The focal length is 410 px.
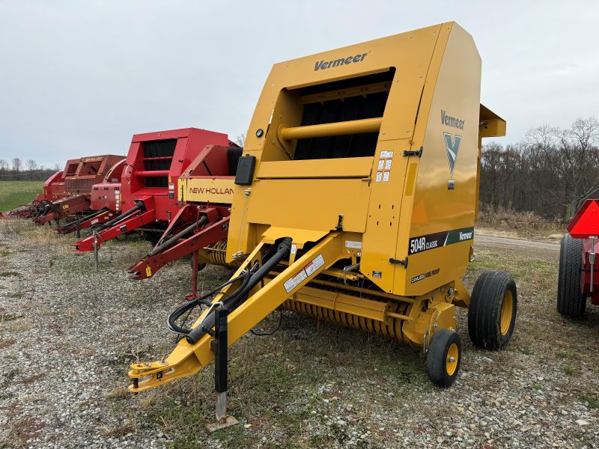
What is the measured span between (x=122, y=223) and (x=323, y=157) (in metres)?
4.83

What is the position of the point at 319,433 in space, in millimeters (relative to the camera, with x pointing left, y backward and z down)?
(-130, -2666, 1372)

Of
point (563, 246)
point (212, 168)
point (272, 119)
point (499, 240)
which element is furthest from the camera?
point (499, 240)

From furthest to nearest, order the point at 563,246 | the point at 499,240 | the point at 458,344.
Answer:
the point at 499,240 > the point at 563,246 > the point at 458,344

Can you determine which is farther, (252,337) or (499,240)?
(499,240)

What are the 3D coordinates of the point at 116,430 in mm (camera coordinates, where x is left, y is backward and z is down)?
(1183, -2627, 1332)

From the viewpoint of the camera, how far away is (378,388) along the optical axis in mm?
3266

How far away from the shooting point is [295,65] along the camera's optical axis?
4098 millimetres

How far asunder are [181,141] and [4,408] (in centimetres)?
588

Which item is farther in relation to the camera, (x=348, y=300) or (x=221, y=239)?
(x=221, y=239)

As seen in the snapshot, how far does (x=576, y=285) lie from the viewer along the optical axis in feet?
15.8

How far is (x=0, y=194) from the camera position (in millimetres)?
30516

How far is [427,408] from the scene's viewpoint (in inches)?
117

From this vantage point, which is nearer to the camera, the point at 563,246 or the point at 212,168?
the point at 563,246

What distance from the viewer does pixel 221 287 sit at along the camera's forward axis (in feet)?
10.3

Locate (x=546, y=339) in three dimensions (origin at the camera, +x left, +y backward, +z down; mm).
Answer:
(-2674, -4395, 1242)

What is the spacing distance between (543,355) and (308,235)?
8.62 ft

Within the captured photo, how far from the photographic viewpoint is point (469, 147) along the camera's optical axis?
3.87 meters

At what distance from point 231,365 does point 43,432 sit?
1402 millimetres

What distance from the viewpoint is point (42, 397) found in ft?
9.94

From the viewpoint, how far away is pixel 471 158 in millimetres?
3928

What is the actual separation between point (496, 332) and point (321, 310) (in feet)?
5.52

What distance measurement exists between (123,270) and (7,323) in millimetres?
2966
